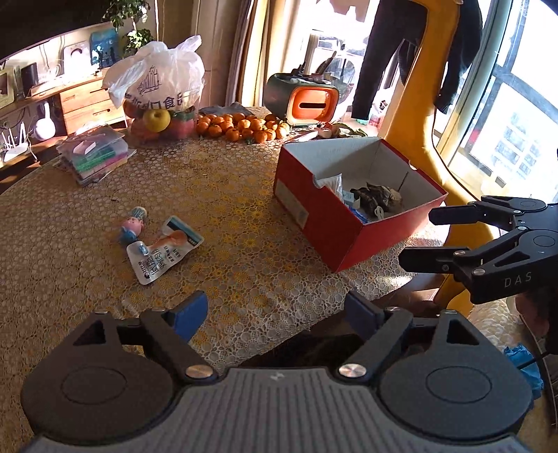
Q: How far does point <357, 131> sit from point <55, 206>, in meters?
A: 0.803 meters
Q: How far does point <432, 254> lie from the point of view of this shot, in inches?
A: 6.4 inches
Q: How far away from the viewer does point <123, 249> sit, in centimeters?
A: 36.0 centimeters
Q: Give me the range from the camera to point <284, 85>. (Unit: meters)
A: 0.650 meters
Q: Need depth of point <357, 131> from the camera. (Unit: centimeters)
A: 71.0 centimeters
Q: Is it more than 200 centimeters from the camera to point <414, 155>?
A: No
